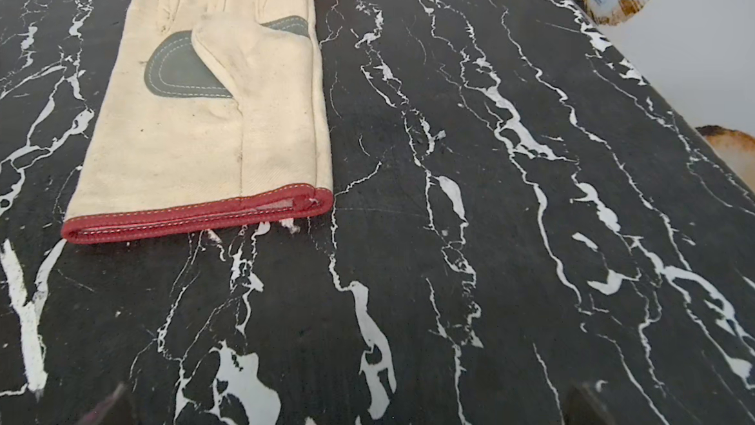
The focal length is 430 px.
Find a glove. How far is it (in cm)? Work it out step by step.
Position in the image: (207, 151)
Endpoints: (101, 105), (321, 84)
Apparent span = sqrt((321 - 101)**2 + (105 - 84)**2) = 221 px
Real span ~ 13.1 cm
Depth = focal length * real span / apparent span = 430 * 13.1 / 221 = 25.5 cm
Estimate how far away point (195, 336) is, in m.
0.18
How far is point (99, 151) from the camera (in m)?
0.23
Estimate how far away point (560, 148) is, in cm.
24.5
